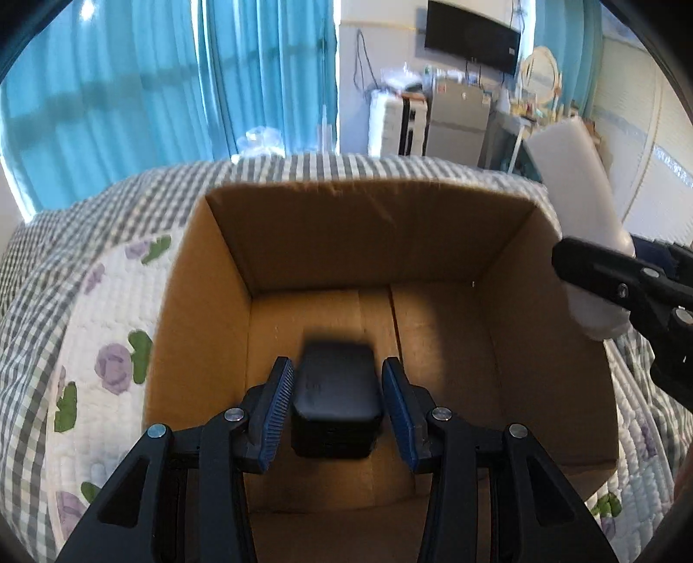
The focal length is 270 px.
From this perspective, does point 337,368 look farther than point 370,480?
No

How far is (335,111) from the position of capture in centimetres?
158.5

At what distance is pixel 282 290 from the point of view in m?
0.210

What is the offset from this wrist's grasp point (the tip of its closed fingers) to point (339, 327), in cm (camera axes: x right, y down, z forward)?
(0.3, -1.1, 7.5)

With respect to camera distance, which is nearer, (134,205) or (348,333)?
(348,333)

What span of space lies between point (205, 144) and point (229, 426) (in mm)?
1990

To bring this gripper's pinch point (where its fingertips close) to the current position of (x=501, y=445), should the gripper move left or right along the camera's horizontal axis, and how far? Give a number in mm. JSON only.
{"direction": "right", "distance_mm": 51}

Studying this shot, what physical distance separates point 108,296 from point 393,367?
10.70 inches

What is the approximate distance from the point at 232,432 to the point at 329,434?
1.66 inches

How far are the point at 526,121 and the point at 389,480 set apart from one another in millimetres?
1905

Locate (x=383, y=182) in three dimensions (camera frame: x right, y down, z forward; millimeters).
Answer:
(25, -61, 132)

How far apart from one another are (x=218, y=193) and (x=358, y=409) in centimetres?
12.3

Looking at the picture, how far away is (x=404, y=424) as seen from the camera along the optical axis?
0.253 ft

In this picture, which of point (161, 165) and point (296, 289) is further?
point (161, 165)

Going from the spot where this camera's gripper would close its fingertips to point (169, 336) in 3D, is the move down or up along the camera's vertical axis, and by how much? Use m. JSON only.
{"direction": "up", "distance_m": 0.019}

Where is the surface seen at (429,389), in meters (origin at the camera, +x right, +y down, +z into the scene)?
(0.070, 0.070, 0.183)

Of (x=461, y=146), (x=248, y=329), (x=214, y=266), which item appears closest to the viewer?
(x=214, y=266)

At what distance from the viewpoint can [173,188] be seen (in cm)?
30.7

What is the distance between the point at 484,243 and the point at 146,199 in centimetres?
40.9

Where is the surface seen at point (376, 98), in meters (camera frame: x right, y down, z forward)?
(0.244, -1.204, 1.281)

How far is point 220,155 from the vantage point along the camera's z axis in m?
1.704

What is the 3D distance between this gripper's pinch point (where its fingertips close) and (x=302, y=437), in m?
0.042

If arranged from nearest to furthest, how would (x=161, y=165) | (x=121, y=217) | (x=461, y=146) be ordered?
(x=121, y=217) < (x=161, y=165) < (x=461, y=146)

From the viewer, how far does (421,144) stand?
1352mm

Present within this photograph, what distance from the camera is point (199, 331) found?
0.392 ft

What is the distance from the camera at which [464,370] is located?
0.191m

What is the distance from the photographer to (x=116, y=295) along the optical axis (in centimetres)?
20.1
